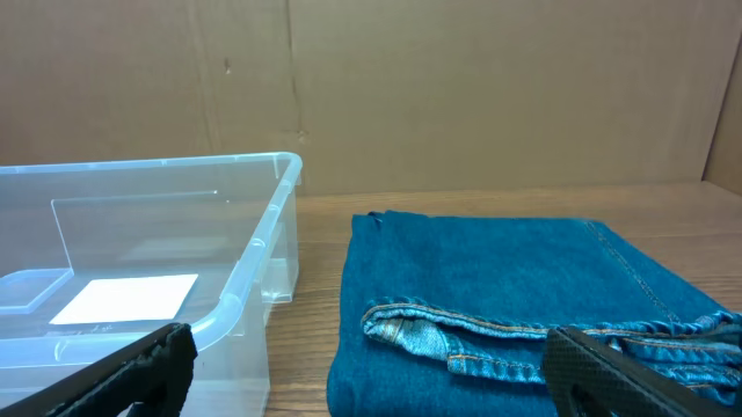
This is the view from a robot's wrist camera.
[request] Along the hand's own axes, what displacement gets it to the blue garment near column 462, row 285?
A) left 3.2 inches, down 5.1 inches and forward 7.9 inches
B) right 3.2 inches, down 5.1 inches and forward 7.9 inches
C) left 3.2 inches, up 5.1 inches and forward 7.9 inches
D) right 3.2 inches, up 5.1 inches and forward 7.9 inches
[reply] B
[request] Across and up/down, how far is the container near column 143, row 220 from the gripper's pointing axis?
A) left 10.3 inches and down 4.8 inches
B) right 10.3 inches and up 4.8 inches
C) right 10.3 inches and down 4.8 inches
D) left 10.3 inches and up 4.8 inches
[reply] A
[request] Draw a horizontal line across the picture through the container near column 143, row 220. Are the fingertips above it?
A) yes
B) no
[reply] B
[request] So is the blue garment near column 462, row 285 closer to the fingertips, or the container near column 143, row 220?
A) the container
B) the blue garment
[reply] B
